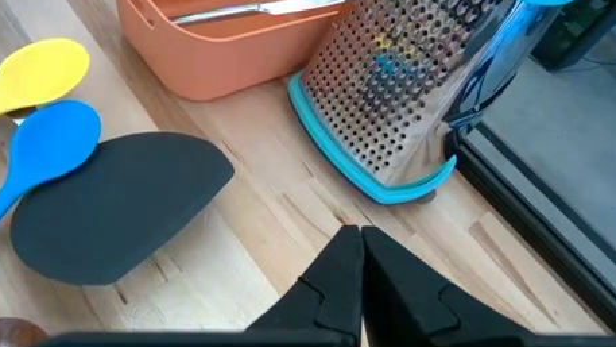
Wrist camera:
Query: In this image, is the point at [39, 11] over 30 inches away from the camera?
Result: no
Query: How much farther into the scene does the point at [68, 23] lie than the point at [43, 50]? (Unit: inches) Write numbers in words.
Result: three inches
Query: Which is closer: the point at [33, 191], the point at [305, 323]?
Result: the point at [305, 323]
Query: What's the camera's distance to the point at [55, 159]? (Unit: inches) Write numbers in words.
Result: eleven inches
